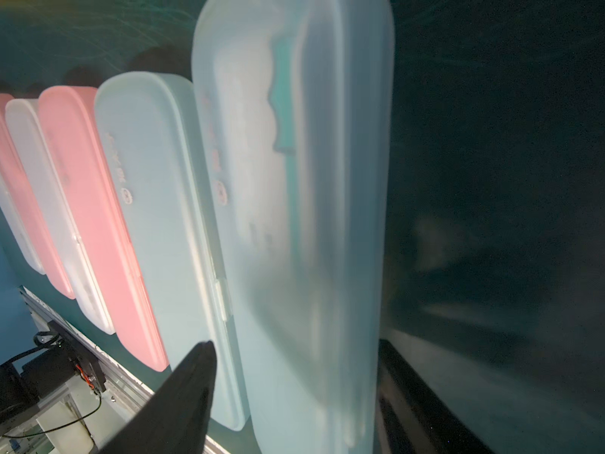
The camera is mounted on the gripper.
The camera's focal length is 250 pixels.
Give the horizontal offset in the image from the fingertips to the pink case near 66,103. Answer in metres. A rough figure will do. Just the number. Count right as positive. -0.14
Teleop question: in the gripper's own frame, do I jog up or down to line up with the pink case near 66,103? up
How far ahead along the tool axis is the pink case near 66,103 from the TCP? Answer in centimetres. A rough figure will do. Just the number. 10
